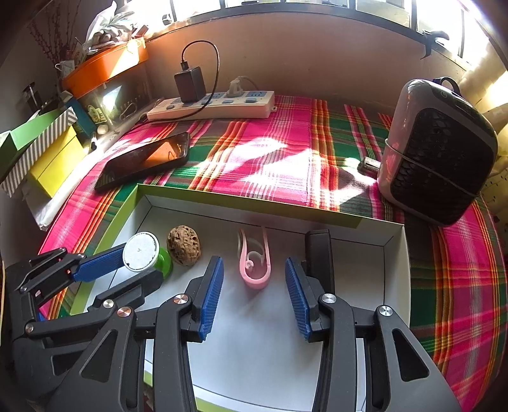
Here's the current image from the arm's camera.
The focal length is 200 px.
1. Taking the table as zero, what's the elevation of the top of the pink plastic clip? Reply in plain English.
The top of the pink plastic clip is 1.8 centimeters above the table.
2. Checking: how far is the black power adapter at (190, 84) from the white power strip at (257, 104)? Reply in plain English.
The white power strip at (257, 104) lies at a distance from the black power adapter at (190, 84) of about 13.3 centimeters.
